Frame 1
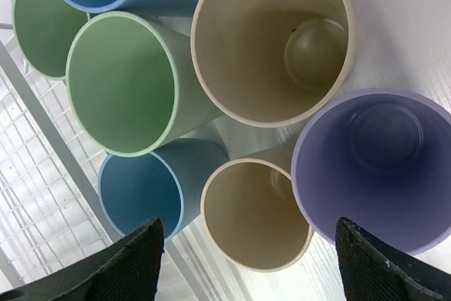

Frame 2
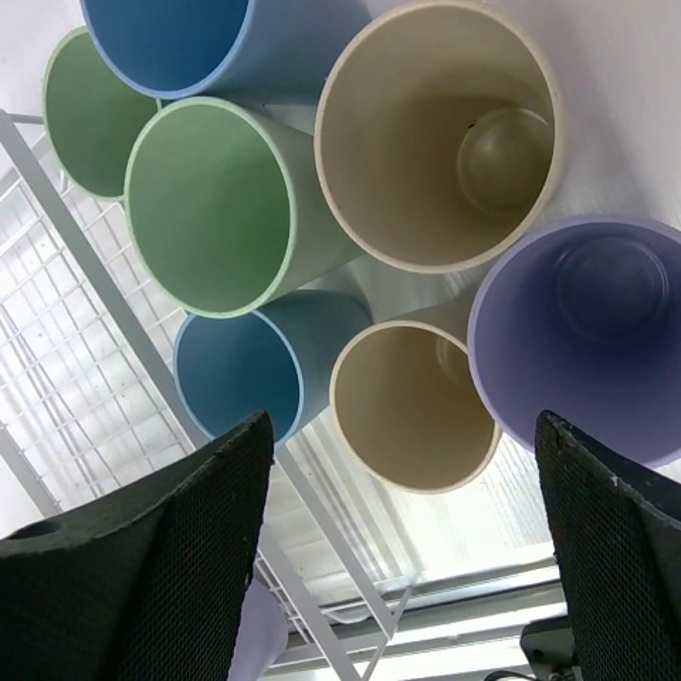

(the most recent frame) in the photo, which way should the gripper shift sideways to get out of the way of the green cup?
right

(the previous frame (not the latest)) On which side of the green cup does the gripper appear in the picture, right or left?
right

